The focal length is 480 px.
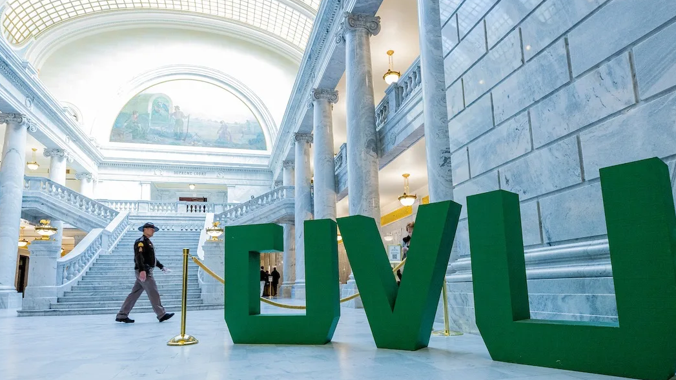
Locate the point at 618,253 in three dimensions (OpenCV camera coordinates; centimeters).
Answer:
(153, 35, 262)

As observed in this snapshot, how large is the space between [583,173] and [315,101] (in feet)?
38.2

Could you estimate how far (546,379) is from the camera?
257 centimetres

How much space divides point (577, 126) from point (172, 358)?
352 cm

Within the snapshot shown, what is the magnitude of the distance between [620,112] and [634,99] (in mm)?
128

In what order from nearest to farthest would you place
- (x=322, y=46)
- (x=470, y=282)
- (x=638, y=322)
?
1. (x=638, y=322)
2. (x=470, y=282)
3. (x=322, y=46)

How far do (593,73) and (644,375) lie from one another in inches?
83.0

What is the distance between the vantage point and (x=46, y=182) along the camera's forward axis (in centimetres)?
1870

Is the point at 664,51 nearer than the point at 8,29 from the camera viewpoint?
Yes

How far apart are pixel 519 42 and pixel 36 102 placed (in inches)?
749

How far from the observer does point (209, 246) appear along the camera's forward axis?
10.5 metres

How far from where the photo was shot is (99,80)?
26368 millimetres

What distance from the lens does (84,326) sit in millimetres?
6743

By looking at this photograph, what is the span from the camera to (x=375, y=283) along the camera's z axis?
3.81m

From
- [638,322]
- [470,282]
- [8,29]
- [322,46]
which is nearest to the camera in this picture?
[638,322]

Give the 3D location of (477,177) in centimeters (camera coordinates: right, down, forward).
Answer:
(141, -12, 481)

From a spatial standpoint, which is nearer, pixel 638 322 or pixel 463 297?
pixel 638 322

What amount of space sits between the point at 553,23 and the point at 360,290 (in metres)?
2.70

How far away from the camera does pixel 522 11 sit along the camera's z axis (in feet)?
14.1

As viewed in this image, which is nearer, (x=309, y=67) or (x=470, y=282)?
(x=470, y=282)

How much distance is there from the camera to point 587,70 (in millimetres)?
3571

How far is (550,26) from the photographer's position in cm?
396

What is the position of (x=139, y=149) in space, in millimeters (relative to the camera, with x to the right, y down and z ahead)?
(-11345, -2326, 27042)
